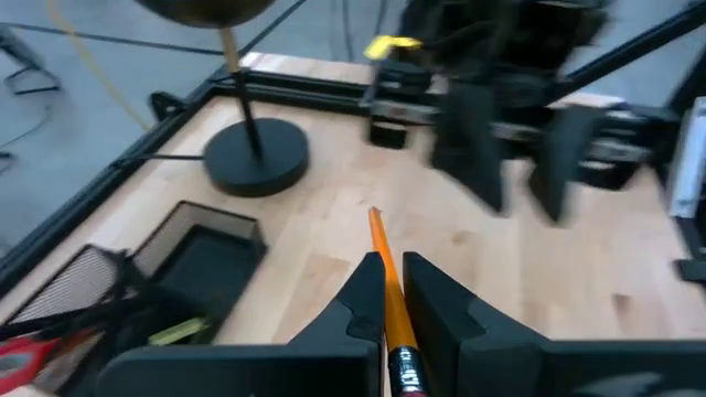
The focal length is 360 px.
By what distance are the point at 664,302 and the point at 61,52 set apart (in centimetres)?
393.0

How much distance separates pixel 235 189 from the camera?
1.551 ft

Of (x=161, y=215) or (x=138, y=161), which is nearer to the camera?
(x=161, y=215)

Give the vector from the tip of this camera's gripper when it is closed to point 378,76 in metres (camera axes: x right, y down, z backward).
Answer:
(0.004, -0.095, -0.108)

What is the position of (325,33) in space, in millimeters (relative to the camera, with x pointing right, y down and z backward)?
(-248, -1395, -2947)

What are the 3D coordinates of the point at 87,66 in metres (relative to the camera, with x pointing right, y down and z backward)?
(-2.049, -1.034, -2.697)

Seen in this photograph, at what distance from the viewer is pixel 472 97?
19.9cm

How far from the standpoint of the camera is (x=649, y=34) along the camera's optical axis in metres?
0.42

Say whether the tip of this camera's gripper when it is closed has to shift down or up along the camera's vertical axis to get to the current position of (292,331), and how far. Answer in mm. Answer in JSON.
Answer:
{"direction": "down", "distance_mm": 110}

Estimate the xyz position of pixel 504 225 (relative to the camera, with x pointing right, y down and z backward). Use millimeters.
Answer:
(185, 29, -443)

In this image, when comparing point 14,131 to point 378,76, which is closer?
point 378,76

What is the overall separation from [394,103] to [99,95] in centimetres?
290.6

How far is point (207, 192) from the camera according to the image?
49.0 cm

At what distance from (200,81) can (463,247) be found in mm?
2605

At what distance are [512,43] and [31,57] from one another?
10.669 ft

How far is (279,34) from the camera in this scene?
2967 mm

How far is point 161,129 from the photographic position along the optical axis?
563 millimetres

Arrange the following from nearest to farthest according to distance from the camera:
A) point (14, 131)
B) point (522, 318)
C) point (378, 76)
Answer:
point (378, 76) < point (522, 318) < point (14, 131)

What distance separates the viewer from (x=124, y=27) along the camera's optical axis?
10.507ft

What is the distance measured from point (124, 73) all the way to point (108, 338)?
2.98 meters

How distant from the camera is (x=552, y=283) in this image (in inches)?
15.20

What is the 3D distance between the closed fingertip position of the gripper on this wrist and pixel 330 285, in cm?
29.2

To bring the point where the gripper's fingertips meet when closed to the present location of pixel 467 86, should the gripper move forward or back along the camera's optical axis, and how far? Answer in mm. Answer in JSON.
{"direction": "forward", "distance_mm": 94}

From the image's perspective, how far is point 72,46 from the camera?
2.94 m

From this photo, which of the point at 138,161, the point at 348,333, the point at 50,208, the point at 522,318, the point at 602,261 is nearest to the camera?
the point at 348,333

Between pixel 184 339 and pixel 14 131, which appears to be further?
pixel 14 131

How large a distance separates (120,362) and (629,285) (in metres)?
0.48
